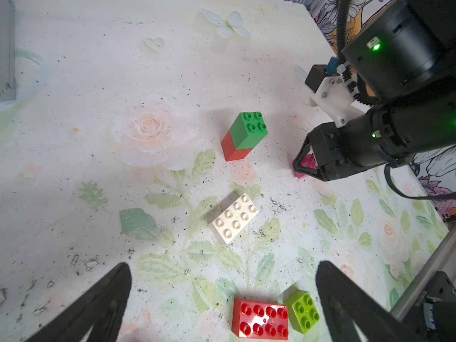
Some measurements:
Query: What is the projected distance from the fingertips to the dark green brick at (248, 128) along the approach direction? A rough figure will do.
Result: 7 inches.
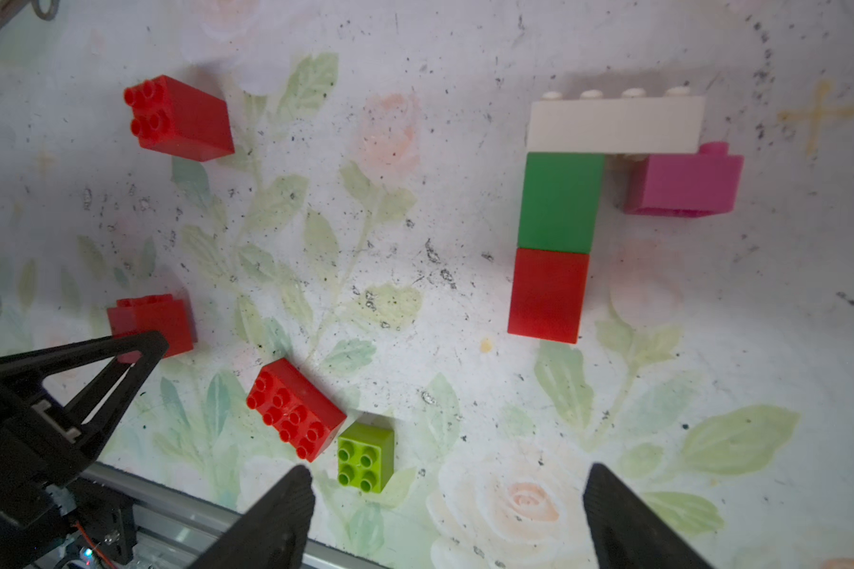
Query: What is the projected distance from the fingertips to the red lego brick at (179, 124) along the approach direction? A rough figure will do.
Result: 6 inches.
